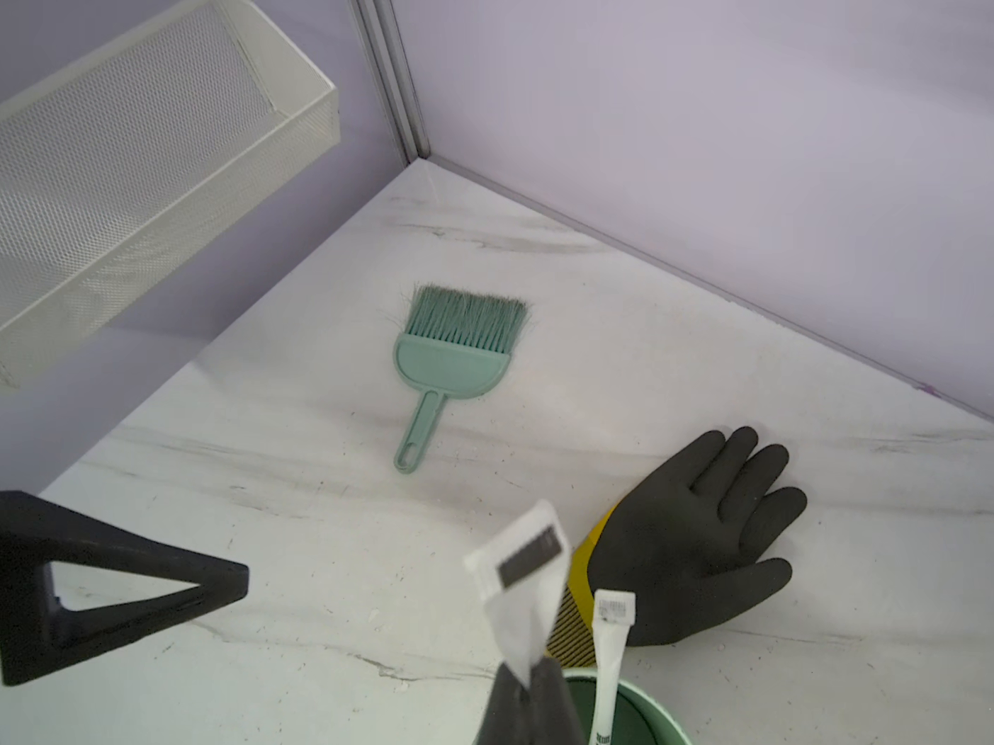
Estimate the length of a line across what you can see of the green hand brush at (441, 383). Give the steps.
Physical span ≈ 18.5 cm
Edge pixels: (411, 471), (473, 294)
Apparent span = √((473 - 411)² + (471 - 294)²) = 188 px
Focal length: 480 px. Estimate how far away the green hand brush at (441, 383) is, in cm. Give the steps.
Distance = focal length · physical span / apparent span = 480 · 18.5 / 188 = 47.2 cm
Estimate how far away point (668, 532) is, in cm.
36.2
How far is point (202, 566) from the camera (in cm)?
17.9
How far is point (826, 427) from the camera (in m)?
0.407
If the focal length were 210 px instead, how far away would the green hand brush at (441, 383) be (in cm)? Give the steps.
Distance = focal length · physical span / apparent span = 210 · 18.5 / 188 = 20.7 cm
